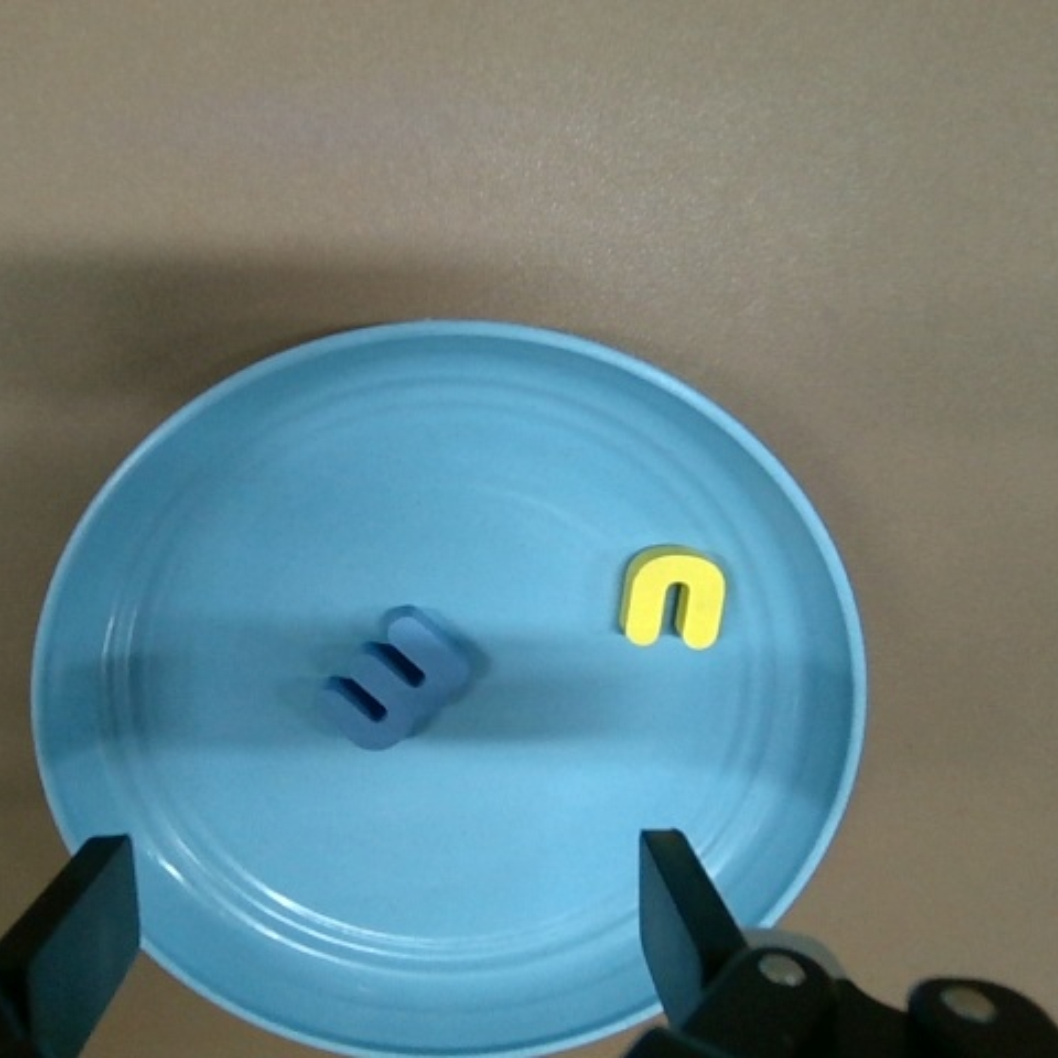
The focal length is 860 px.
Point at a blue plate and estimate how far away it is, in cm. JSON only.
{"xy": [177, 552], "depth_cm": 20.4}
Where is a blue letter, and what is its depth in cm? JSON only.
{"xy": [400, 673], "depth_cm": 21.4}
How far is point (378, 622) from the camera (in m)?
0.215
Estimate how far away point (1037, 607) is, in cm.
22.0
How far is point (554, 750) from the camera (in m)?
0.226
